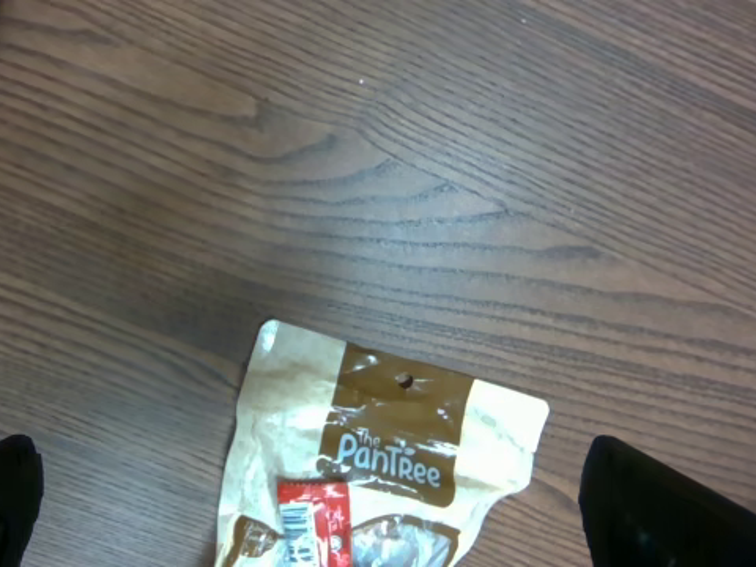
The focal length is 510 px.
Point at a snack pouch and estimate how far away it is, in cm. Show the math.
Position in the image: (363, 419)
Edges: (234, 439), (489, 509)
Size in pixels = √((489 - 234)² + (509 - 439)²) = 264 px
Real size ≈ 13.6 cm
Depth = focal length × real size / size in pixels = 510 × 13.6 / 264 = 26.3 cm
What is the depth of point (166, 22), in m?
0.23
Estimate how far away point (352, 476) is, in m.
0.24
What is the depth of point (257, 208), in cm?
24.7
